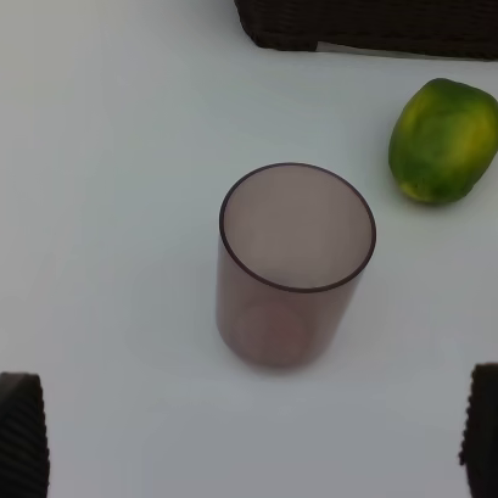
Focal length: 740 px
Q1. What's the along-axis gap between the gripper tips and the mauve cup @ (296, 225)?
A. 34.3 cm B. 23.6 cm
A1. B

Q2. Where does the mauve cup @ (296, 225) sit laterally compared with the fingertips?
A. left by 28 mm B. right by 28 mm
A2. B

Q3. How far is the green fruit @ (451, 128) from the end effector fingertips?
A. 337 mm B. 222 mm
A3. A

